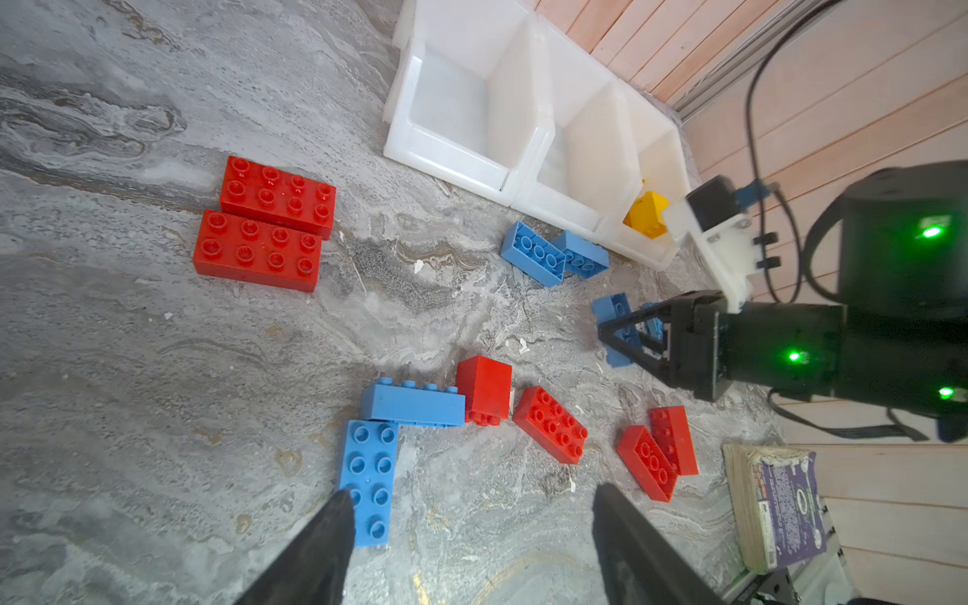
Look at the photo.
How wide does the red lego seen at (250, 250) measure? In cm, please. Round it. Maybe 4 centimeters.
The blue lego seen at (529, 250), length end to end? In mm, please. close to 72 millimeters
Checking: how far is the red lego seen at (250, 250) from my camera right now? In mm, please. About 200 millimeters.
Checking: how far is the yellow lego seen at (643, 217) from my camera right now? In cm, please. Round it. I'd say 40 centimeters.
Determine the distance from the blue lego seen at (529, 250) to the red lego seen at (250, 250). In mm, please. Estimated: 227 millimeters.
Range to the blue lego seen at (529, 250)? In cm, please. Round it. Looks like 33 centimeters.
